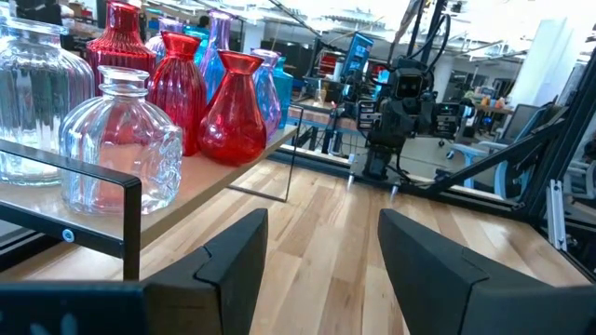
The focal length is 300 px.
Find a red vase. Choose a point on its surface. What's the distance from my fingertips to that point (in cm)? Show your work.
Where the fingertips would meet: pixel (327, 222), depth ~ 11.0 cm
Red vase: pixel (233, 131), depth ~ 27.7 cm
Forward = object depth - fingertip depth = 27.7 - 11.0 = 16.7 cm
Right of the fingertips ~ -7.1 cm
Down from the fingertips ~ -5.4 cm
Total distance = sqrt(forward**2 + right**2 + down**2) = sqrt(16.7**2 + (-7.1)**2 + (-5.4)**2) = 18.9 cm
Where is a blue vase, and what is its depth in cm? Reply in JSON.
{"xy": [282, 78], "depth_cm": 46.0}
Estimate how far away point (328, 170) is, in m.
0.774
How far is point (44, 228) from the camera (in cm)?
16.1
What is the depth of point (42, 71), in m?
0.171
